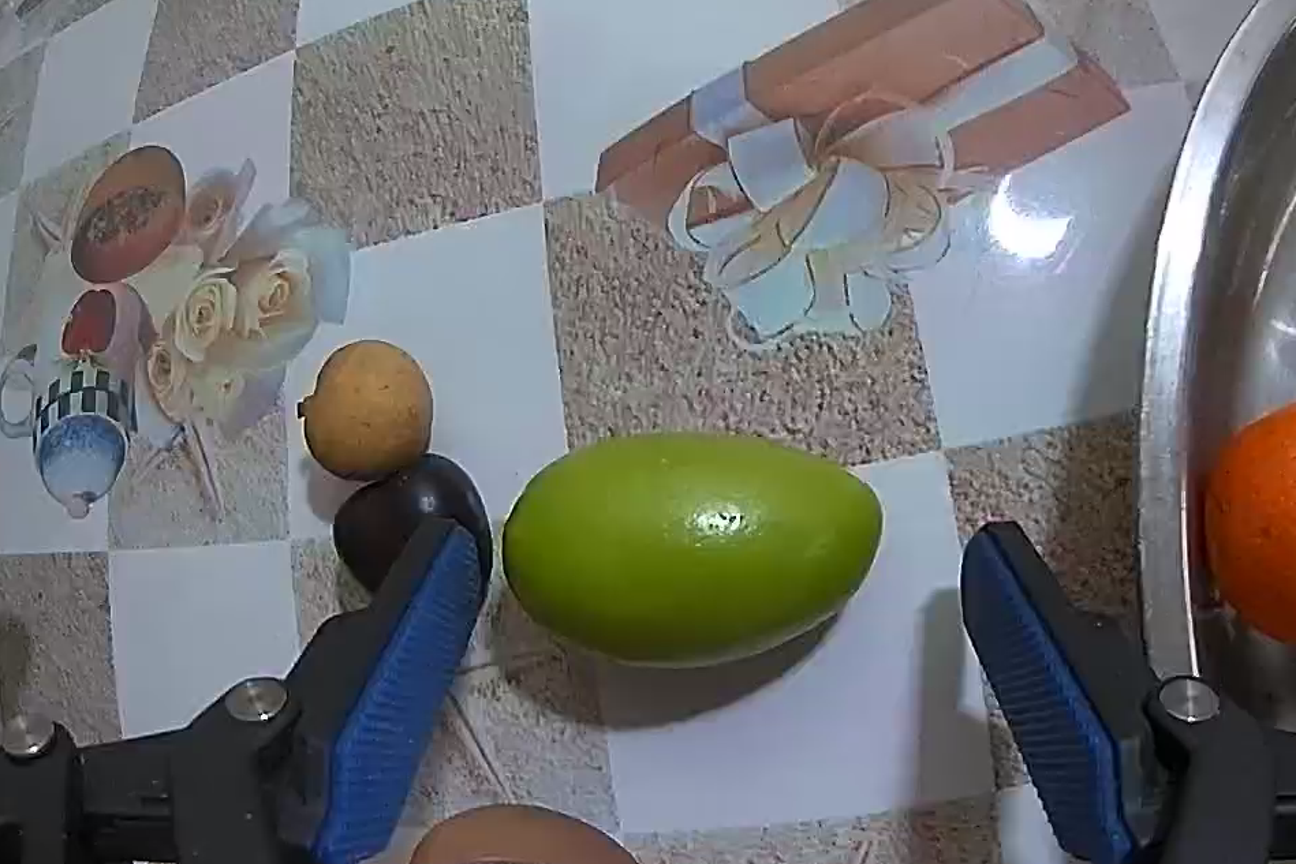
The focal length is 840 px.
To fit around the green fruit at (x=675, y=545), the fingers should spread 0.035m.
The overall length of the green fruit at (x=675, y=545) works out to 0.056m.
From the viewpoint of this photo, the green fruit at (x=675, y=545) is 0.114m away.
